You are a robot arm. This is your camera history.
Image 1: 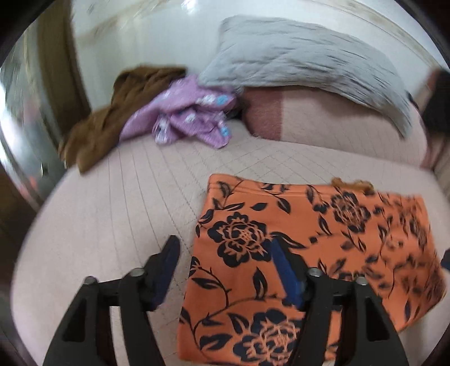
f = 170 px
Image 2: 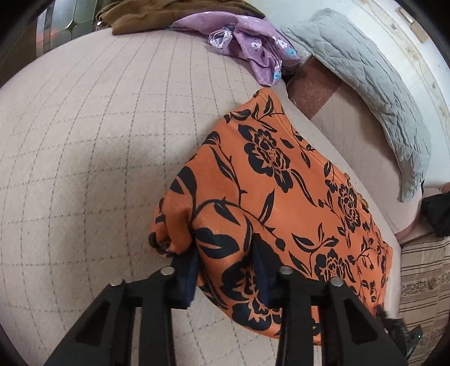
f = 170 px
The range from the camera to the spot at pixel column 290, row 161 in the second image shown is 19 centimeters.
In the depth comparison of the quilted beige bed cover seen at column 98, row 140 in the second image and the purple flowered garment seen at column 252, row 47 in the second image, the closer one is the quilted beige bed cover.
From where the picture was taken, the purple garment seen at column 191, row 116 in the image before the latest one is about 35 centimeters away.
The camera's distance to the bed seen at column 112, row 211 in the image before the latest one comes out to 27 centimeters.
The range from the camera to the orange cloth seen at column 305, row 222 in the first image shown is 22 centimeters.
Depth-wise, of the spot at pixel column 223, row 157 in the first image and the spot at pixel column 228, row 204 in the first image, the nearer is the spot at pixel column 228, row 204 in the first image.
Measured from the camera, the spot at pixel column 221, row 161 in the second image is 12 centimeters away.
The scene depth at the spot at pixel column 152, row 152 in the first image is 39 centimeters.
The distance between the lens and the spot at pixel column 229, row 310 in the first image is 14 centimeters.
